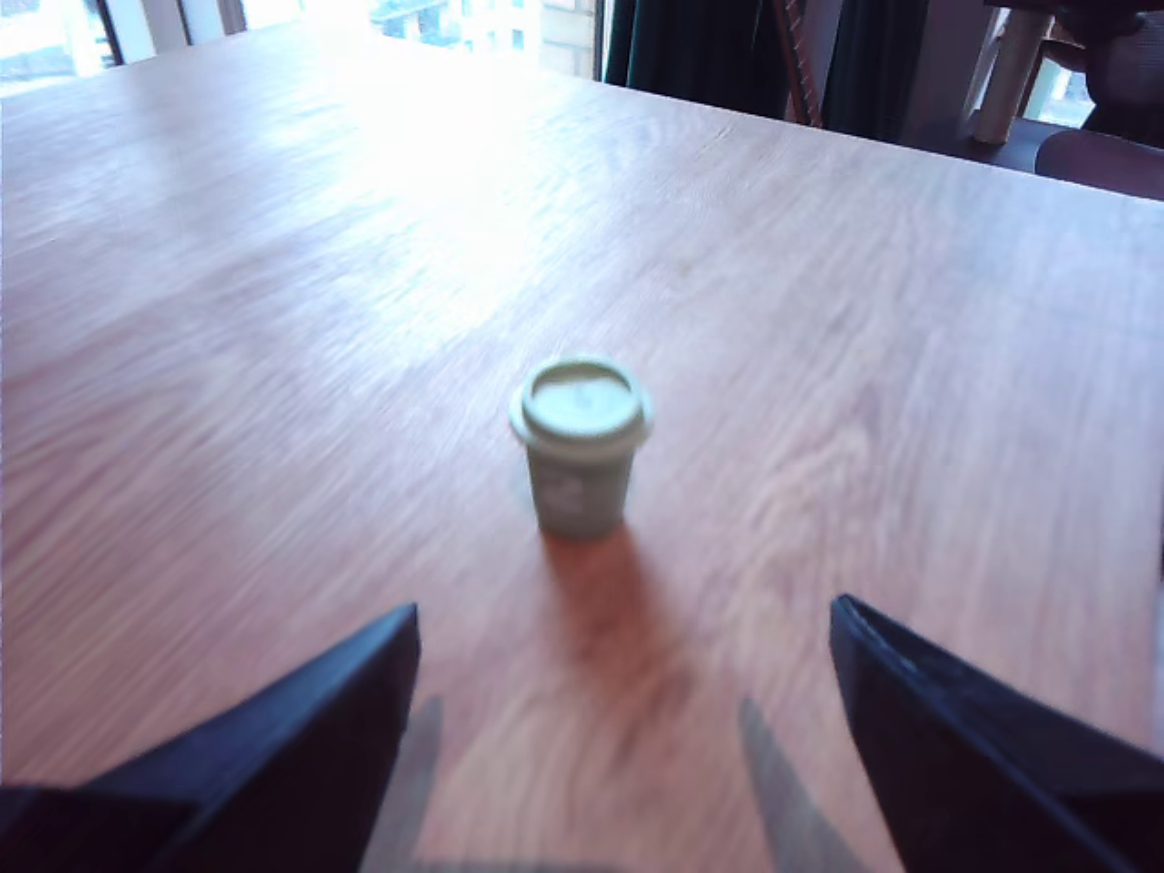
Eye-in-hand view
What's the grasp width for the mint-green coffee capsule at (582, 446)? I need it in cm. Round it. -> 3
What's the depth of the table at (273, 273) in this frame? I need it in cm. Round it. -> 34
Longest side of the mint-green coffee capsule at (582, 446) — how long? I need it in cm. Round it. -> 5
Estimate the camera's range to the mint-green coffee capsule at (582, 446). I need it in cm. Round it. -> 20
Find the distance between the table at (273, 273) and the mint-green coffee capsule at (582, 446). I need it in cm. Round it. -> 20
